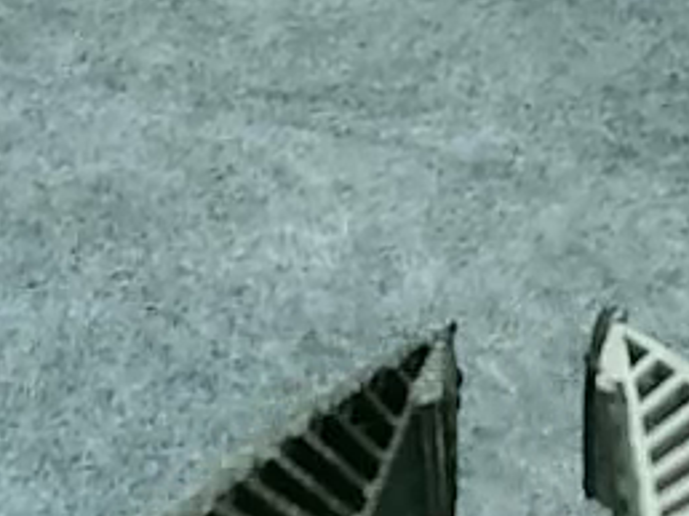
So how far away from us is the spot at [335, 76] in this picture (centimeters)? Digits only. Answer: 24.2
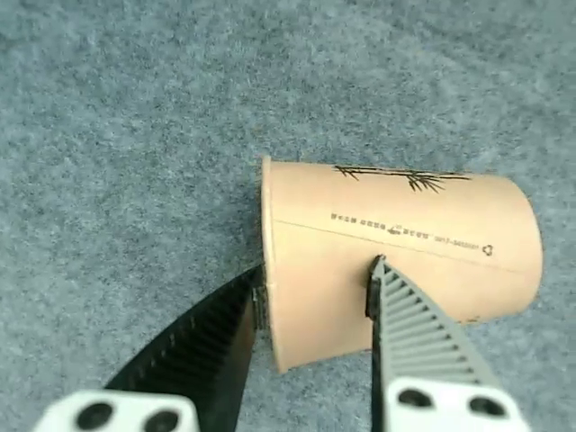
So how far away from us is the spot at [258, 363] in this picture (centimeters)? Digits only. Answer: 19.6
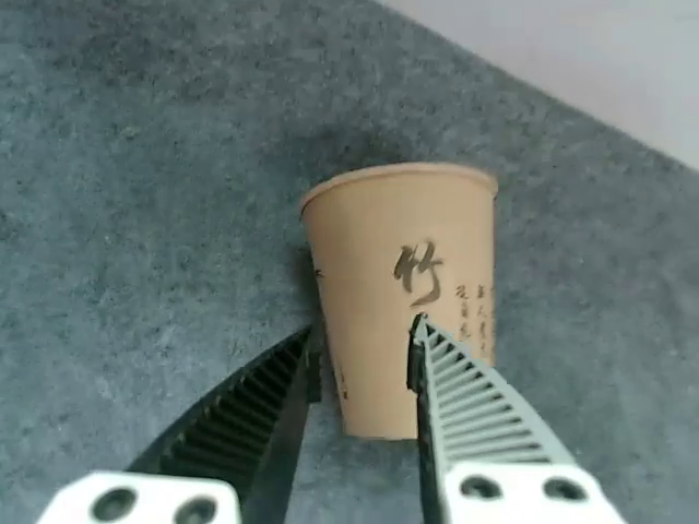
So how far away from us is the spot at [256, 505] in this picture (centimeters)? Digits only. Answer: 8.1
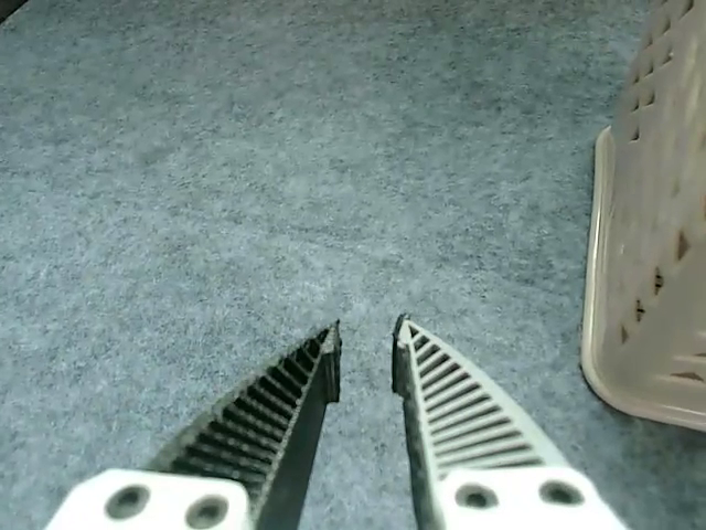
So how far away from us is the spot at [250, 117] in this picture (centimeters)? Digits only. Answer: 30.0
